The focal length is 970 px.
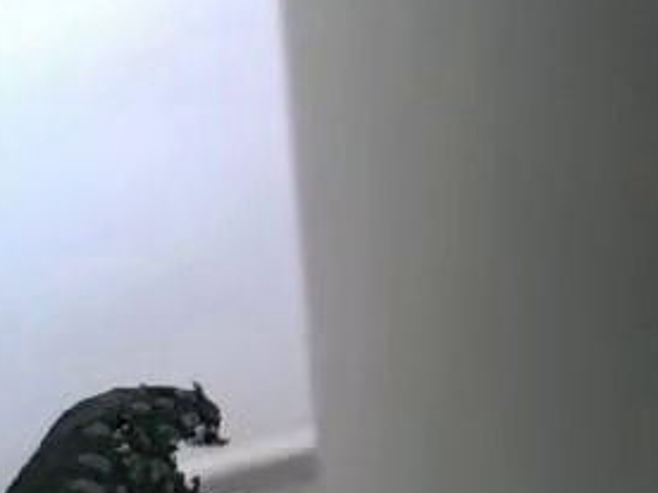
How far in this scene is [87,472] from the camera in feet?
0.255

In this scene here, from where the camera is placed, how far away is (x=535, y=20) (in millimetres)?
71

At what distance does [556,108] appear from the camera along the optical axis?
2.78 inches

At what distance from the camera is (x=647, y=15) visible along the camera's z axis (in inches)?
2.63
